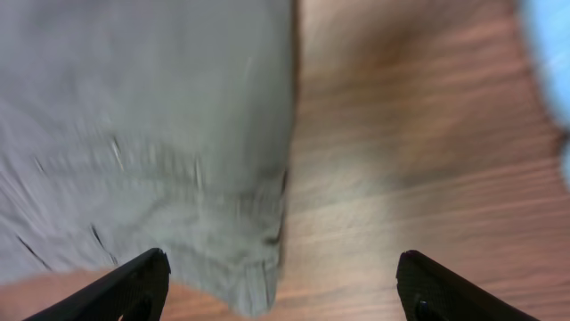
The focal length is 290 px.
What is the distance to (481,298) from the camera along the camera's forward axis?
0.062 meters

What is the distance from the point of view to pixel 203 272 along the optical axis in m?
0.239

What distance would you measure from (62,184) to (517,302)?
33.9 cm

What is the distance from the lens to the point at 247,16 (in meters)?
0.144

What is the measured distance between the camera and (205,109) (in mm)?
172

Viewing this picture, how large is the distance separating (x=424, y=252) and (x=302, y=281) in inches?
3.56

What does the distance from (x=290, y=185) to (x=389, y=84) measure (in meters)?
0.083

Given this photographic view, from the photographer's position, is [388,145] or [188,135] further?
[188,135]

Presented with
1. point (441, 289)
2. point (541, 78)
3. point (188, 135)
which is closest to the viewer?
point (441, 289)

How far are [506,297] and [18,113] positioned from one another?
357 millimetres

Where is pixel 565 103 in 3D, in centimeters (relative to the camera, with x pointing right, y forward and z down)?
(13.2, 13.4, -2.6)

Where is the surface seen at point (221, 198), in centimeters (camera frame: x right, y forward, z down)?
(-4.2, 20.0, 2.7)

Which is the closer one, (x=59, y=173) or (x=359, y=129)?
(x=359, y=129)

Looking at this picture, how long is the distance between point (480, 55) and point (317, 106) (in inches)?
3.11

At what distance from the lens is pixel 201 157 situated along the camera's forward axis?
188 millimetres

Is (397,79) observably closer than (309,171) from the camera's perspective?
Yes

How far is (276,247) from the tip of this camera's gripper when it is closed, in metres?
0.119

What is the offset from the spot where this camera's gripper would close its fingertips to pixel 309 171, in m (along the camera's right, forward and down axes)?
(0.017, 0.082, -0.027)

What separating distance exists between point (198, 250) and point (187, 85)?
0.429ft

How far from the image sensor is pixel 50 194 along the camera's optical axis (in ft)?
0.763

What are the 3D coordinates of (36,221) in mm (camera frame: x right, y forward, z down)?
(-217, 252, 55)

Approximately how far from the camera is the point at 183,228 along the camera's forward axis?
0.724 ft

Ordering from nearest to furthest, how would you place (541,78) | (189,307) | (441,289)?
(441,289)
(541,78)
(189,307)

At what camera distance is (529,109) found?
138mm

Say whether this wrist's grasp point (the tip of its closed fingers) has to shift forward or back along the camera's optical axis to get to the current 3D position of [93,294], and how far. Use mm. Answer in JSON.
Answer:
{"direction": "back", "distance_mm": 32}

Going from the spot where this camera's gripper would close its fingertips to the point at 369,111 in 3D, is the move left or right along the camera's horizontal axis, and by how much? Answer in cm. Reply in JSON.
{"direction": "right", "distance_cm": 4.6}

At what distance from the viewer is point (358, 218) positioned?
0.185 meters
